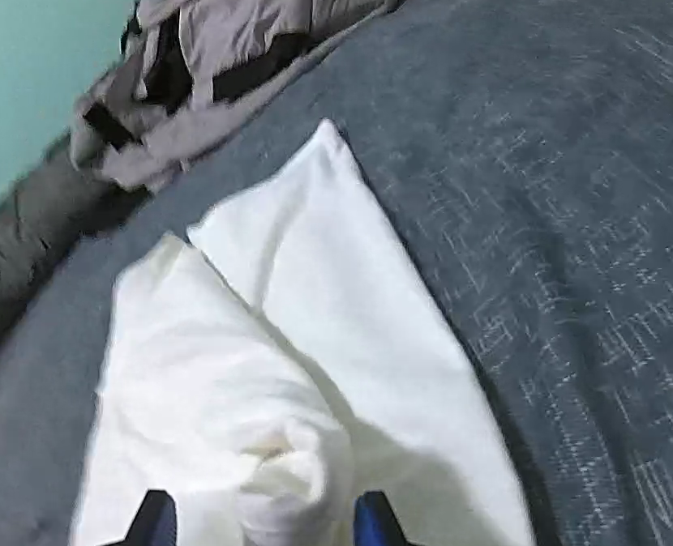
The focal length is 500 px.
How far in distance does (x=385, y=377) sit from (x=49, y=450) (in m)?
0.37

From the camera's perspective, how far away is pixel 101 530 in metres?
0.22

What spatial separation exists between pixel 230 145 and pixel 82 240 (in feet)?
1.56

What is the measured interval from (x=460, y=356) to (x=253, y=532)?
0.310 feet

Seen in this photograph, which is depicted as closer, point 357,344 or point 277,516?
point 277,516

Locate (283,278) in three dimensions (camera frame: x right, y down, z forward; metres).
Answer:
(-0.030, 0.003, 0.279)

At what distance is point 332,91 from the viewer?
465mm

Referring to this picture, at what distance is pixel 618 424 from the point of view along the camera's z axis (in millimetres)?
125

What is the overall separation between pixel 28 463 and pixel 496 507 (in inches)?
19.01

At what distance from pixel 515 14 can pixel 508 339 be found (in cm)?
28.4

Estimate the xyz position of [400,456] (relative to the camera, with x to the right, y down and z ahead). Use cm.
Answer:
(2.3, 6.2, 16.2)

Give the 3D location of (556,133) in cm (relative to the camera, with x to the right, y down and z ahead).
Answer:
(10.8, -7.2, 22.2)

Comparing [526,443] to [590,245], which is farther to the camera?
[590,245]

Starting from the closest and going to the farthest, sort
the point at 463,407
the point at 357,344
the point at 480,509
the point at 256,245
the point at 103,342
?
the point at 480,509
the point at 463,407
the point at 357,344
the point at 256,245
the point at 103,342

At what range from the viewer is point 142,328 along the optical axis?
12.67 inches

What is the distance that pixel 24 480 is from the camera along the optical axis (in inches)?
15.51

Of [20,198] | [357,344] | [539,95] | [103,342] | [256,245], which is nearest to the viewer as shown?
[357,344]

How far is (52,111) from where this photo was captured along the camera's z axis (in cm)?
102.9

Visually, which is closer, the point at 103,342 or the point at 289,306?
the point at 289,306

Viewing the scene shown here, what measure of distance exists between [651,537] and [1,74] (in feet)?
4.42

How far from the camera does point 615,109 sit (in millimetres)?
204

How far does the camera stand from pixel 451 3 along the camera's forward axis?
1.405ft

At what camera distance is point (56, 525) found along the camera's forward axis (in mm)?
299
